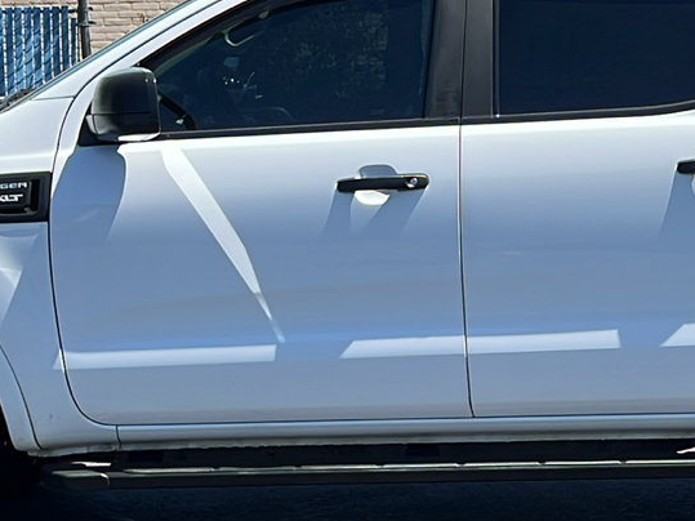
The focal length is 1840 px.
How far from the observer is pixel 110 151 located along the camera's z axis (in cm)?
534

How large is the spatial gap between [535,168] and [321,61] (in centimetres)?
72

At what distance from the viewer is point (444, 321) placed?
5.21m

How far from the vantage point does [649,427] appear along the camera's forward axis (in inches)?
208

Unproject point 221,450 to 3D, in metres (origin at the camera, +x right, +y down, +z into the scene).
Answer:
(-0.36, 0.55, 5.43)

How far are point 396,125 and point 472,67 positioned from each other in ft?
0.93

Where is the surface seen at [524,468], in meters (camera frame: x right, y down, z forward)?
(0.50, 0.59, 5.22)

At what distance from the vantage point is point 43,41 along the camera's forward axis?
1661 centimetres

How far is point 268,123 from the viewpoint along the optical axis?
17.7ft

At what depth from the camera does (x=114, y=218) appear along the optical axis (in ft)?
17.4

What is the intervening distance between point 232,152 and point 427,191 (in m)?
0.57

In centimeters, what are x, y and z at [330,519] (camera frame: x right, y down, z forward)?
(-6, 94, 673)

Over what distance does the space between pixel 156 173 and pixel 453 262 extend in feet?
2.89

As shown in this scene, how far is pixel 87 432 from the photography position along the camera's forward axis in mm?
5411

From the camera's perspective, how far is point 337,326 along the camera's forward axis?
523 centimetres

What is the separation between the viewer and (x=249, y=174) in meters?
5.27
